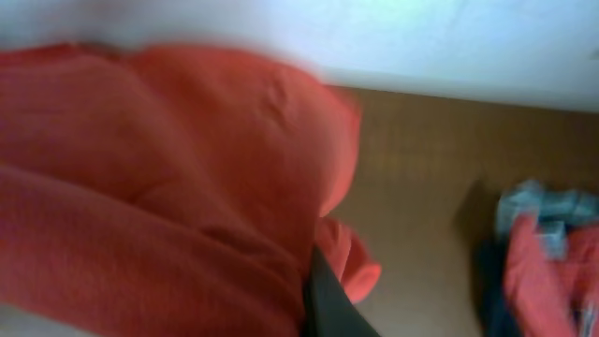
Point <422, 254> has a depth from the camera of 17.1 in.
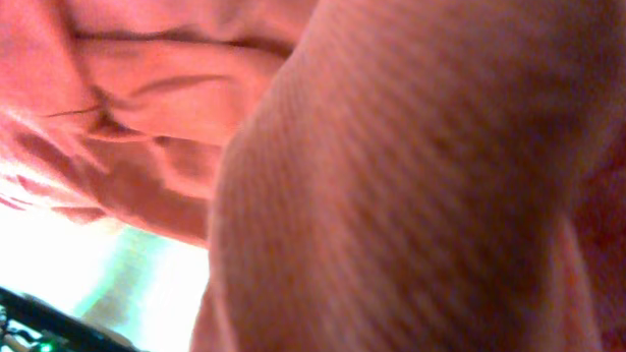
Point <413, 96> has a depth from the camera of 2.4 in.
